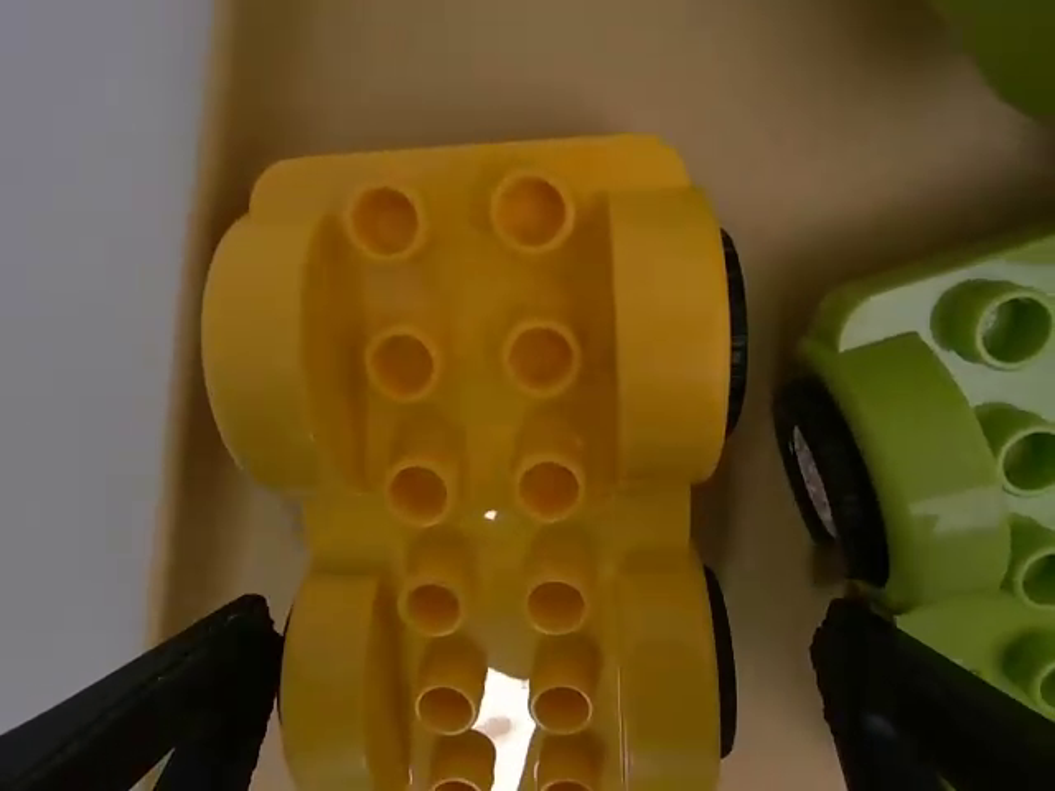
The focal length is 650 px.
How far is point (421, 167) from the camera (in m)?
0.073
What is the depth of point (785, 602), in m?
0.109
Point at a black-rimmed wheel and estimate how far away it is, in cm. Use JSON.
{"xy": [833, 490], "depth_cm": 7.9}
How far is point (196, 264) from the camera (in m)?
0.098
